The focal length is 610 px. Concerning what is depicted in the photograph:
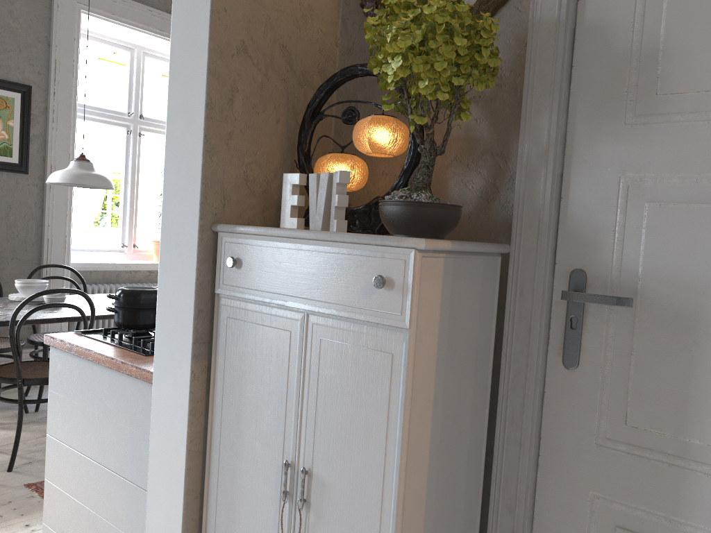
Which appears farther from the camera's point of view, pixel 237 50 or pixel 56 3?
pixel 56 3

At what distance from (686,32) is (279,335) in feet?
3.56

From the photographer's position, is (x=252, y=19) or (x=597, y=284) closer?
(x=597, y=284)

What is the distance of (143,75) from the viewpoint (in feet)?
17.6

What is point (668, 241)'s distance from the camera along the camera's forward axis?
50.2 inches

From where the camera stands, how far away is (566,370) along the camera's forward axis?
141cm

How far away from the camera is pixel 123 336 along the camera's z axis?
2.24 meters

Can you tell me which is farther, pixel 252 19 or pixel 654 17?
pixel 252 19

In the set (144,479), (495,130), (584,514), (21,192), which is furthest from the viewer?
(21,192)

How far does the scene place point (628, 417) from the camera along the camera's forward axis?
1.32 metres

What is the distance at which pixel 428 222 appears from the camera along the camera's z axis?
133 centimetres

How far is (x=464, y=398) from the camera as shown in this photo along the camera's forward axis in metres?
1.37

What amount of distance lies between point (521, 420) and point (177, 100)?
1.19m

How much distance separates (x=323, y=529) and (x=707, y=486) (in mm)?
799

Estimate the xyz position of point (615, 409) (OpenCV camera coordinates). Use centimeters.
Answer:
(51, 31, 135)

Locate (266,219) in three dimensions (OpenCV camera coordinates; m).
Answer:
(-0.32, -0.13, 1.72)

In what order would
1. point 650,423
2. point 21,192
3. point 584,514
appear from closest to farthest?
point 650,423, point 584,514, point 21,192

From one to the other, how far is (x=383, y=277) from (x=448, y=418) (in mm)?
352

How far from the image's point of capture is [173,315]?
1.62 meters

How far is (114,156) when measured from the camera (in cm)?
889

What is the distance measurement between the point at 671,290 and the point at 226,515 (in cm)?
119

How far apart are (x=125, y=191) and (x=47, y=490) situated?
3614 millimetres

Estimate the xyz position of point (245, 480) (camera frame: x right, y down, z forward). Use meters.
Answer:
(-0.34, 0.53, 1.51)
